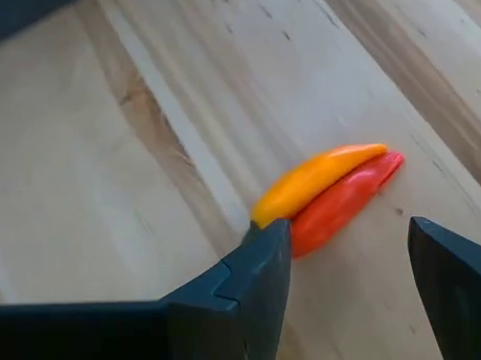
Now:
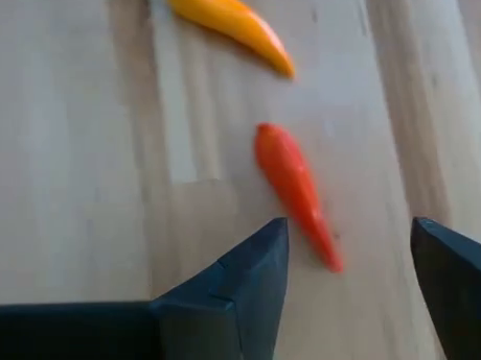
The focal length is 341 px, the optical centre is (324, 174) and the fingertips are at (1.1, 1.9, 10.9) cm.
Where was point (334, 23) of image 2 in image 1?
[306, 33]
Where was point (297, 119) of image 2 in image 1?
[313, 129]
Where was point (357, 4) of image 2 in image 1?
[317, 5]
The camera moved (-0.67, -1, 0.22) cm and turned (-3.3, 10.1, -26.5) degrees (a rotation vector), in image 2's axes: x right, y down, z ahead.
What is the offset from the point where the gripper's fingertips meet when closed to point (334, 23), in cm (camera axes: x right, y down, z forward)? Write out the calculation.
Same point in image 1: (306, 33)
Lens distortion: small
Corrected for the turn = (306, 33) rotated by (3.3, -10.1, 26.5) degrees = (318, 2)
Shift in y = 2 - 23 = -21 px
Pixels from centre = 2 - 174 = -172 px
Depth = (focal length * move down - pixels from centre * move ahead) / shift = (341 * (-1) - (-172) * 0.22) / (-21) = (-341 - (-37.84)) / (-21) = -303.16 / (-21) = 14.4 cm
Right of the camera = (x - centre x) * depth / focal length = (334 - 324) * 14.4 / 341 = 0.4 cm
Down from the camera = (y - centre y) * depth / focal length = (23 - 174) * 14.4 / 341 = -6.4 cm
From the fingertips = (right, down, depth) - fingertips = (0.4, -6.4, 14.4) - (1.1, 1.9, 10.9) = (-0.7, -8.3, 3.5) cm
Would the fingertips close on that exact spot? no
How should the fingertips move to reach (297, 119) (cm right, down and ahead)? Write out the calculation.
Same point in image 1: (313, 129)
Lens distortion: small
Corrected for the turn = (313, 129) rotated by (3.3, -10.1, 26.5) degrees = (280, 95)
Shift in y = 95 - 119 = -24 px
Pixels from centre = 95 - 174 = -79 px
Depth = (focal length * move down - pixels from centre * move ahead) / shift = (341 * (-1) - (-79) * 0.22) / (-24) = (-341 - (-17.38)) / (-24) = -323.62 / (-24) = 13.5 cm
Right of the camera = (x - centre x) * depth / focal length = (297 - 324) * 13.5 / 341 = -1.1 cm
Down from the camera = (y - centre y) * depth / focal length = (119 - 174) * 13.5 / 341 = -2.2 cm
From the fingertips = (right, down, depth) - fingertips = (-1.1, -2.2, 13.5) - (1.1, 1.9, 10.9) = (-2.2, -4.1, 2.6) cm
Would the fingertips close on that exact spot? no
